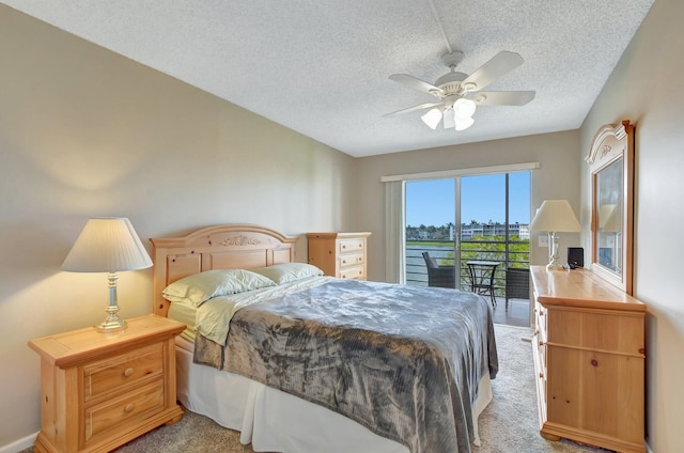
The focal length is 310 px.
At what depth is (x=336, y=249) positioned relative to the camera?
396 cm

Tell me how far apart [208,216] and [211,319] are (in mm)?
1139

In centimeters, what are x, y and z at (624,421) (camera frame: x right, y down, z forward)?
(155, 107, 172)

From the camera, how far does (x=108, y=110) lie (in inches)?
86.9

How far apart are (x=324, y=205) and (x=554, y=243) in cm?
281

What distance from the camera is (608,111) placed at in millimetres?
2537

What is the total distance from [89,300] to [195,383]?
89 centimetres

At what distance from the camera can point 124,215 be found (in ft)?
7.46

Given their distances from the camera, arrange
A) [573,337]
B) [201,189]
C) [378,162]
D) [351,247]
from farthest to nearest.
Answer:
[378,162] > [351,247] > [201,189] > [573,337]

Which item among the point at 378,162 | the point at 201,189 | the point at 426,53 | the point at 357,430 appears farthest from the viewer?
the point at 378,162

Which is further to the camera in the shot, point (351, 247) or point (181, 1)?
point (351, 247)

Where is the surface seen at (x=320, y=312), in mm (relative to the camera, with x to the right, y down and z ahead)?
(-140, 549, 2004)

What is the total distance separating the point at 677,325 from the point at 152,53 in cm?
341

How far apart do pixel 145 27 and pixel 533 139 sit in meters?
4.27

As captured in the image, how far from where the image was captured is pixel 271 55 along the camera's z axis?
221 cm

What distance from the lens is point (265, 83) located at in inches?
105

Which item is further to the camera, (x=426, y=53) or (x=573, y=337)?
(x=426, y=53)

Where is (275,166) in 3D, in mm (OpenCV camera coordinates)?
(-778, -703, 3656)

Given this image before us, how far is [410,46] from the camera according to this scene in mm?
2084

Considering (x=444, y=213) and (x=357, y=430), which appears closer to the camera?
(x=357, y=430)

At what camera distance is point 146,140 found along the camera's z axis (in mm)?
2426

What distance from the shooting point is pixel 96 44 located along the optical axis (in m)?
2.13

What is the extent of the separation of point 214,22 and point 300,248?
2.68 metres
